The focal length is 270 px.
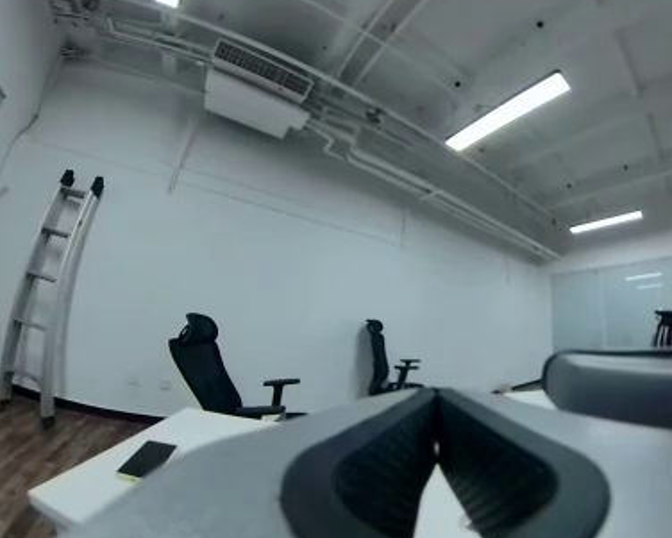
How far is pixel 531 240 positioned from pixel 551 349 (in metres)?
2.26

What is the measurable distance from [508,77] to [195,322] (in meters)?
3.21

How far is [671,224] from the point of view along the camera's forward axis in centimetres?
202.7

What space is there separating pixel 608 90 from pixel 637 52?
0.53 metres

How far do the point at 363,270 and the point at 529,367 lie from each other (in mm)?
3663

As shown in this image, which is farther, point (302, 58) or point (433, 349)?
point (433, 349)

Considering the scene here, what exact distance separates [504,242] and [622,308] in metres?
2.39

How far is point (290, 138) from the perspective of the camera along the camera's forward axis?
2813 mm

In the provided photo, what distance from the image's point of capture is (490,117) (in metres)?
1.65

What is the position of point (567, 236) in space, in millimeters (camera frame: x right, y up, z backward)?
(4398, 616, -3890)

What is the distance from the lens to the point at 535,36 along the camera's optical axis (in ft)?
4.53

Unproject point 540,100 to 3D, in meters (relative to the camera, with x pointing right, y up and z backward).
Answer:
(1.350, 1.220, -1.313)

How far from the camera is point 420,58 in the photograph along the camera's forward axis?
2.01 m

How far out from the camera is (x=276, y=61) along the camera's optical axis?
197.7cm

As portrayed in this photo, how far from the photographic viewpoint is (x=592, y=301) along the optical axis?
3.24 meters

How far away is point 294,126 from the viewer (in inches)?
93.20

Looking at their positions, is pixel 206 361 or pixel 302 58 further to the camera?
pixel 302 58

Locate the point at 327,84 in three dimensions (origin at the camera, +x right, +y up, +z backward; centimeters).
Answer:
(-17.1, 171.9, -230.1)

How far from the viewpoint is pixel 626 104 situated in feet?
4.81

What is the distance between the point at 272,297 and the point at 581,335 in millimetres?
4901

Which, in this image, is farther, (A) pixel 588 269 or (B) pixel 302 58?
(A) pixel 588 269
